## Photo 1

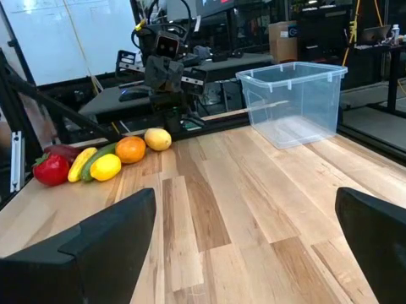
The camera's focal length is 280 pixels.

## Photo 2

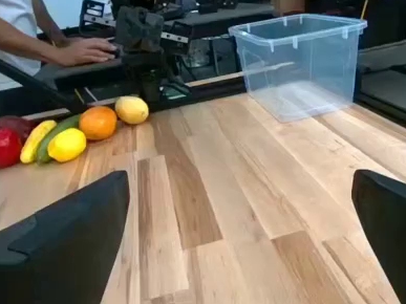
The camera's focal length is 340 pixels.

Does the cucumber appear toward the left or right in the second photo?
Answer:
left
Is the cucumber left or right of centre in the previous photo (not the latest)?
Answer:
left
